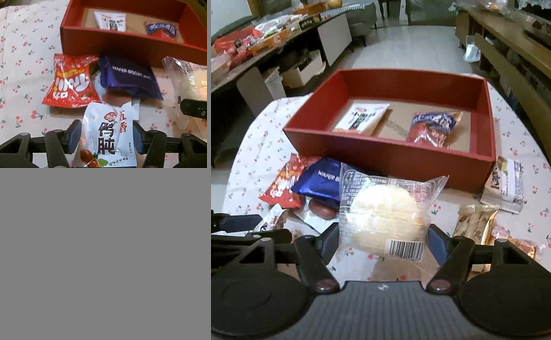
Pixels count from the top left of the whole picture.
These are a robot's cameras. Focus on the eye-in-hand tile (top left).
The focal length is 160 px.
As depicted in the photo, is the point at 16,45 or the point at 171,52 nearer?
the point at 171,52

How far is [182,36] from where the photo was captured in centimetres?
34.3

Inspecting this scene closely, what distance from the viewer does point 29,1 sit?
85.3cm

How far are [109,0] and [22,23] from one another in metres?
0.210

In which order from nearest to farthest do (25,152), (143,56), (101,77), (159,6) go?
1. (25,152)
2. (101,77)
3. (143,56)
4. (159,6)

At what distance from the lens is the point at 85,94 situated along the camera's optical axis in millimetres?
210

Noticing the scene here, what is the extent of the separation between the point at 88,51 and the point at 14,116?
0.495 feet

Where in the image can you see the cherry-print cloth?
(10, 64)

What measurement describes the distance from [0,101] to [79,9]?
24.7 cm

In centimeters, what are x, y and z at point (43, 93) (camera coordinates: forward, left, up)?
(21.8, 8.9, -1.4)

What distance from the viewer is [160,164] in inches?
2.43

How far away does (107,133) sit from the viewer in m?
0.132

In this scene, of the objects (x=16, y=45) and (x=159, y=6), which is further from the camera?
(x=159, y=6)

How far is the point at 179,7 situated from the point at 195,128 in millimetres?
301

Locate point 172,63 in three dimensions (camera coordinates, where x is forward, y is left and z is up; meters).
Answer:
(0.172, -0.082, 0.025)

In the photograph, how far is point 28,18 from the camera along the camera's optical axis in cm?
30.3

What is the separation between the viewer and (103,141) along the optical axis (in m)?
0.129

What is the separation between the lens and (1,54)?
24.4 centimetres
